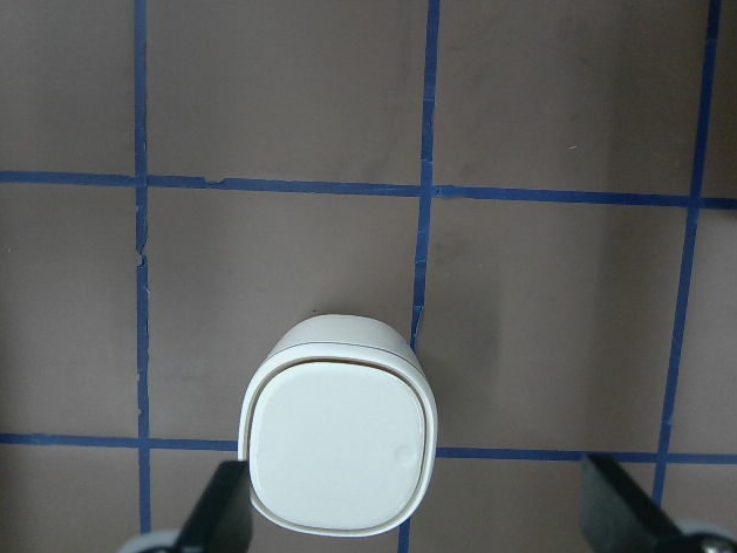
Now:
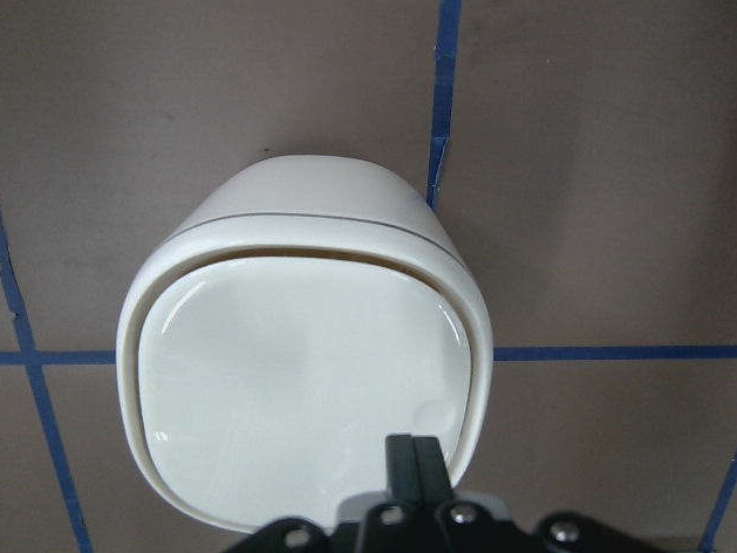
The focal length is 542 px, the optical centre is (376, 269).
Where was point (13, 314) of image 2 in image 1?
[140, 411]
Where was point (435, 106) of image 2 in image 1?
[415, 288]
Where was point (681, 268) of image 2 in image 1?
[578, 394]
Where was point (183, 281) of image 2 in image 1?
[283, 374]
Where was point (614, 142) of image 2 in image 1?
[524, 312]
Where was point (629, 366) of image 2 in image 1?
[553, 465]
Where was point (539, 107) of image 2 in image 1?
[476, 290]
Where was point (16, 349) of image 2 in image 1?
[136, 436]
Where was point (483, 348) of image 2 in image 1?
[431, 417]
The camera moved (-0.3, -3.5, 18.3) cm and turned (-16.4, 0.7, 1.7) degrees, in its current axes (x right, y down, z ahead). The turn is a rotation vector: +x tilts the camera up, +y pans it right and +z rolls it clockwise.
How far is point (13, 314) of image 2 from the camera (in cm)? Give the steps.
Match in image 1: (140, 411)
Lens distortion: small
Without the rotation = (140, 411) rotated by (16.4, -0.7, -1.7) degrees = (142, 260)
Parallax in x = 142 - 13 = 129 px
Pixels from centre = 142 - 376 = -234 px
Depth = (focal length · move right - pixels from centre · move ahead) / parallax = (542 · (-0.3) - (-234) · 18.3) / 129 = (-162.6 - (-4282.2)) / 129 = 4119.6 / 129 = 31.9 cm
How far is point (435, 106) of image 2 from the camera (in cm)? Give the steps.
Match in image 1: (415, 288)
Lens distortion: small
Without the rotation = (415, 288) rotated by (16.4, -0.7, -1.7) degrees = (408, 129)
Parallax in x = 408 - 435 = -27 px
Pixels from centre = 408 - 376 = 32 px
Depth = (focal length · move right - pixels from centre · move ahead) / parallax = (542 · (-0.3) - 32 · 18.3) / (-27) = (-162.6 - 585.6) / (-27) = -748.2 / (-27) = 27.7 cm
